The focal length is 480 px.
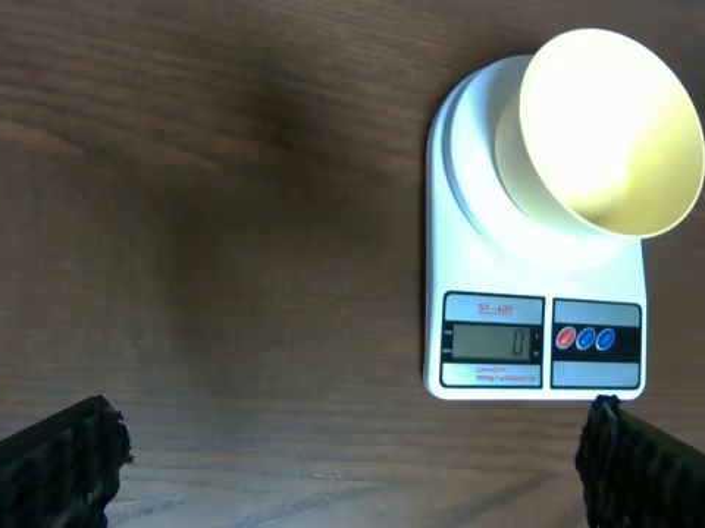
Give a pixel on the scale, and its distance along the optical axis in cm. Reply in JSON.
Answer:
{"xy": [536, 345], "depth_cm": 28.8}

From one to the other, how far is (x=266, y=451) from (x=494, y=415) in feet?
0.45

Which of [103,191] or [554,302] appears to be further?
[554,302]

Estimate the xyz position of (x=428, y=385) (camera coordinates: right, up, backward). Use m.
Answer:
(0.043, -0.069, -0.271)

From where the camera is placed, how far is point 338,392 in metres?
0.27

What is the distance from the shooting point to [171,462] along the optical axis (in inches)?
9.57

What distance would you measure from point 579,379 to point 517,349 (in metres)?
0.05

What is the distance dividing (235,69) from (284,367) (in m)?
0.18

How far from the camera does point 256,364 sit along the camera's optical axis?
263 millimetres

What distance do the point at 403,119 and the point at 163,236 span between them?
168mm

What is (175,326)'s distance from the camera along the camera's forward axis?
25.6cm

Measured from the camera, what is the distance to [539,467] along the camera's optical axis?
0.29 metres

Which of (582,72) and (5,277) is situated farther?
(582,72)

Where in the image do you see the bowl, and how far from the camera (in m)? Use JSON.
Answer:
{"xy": [610, 132], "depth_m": 0.299}

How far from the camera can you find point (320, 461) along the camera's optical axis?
0.26 meters

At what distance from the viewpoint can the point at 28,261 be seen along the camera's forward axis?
0.802ft

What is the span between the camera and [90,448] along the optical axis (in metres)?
0.09

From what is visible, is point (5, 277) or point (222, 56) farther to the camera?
point (222, 56)

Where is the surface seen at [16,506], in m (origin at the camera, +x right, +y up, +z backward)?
(-0.048, -0.035, -0.068)
